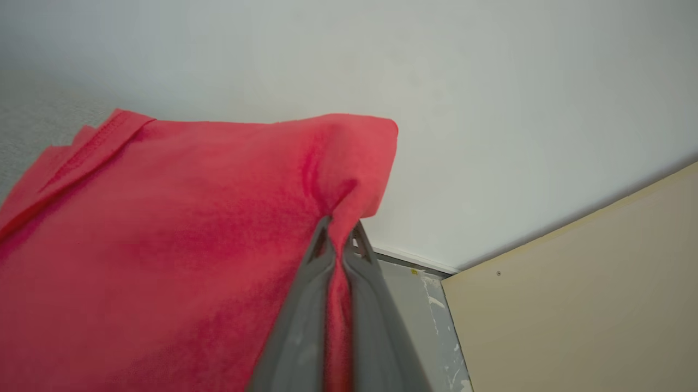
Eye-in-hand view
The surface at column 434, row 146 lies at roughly 460 mm from the camera.
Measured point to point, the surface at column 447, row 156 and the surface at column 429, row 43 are 184 mm apart.
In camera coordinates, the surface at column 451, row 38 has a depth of 343 mm.
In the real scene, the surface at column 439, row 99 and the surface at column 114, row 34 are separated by 437 mm, point to point.
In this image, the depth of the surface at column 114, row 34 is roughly 315 mm.
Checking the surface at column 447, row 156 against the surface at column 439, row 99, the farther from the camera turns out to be the surface at column 447, row 156.
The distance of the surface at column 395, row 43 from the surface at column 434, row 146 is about 175 mm.
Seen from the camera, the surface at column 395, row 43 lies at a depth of 354 mm.
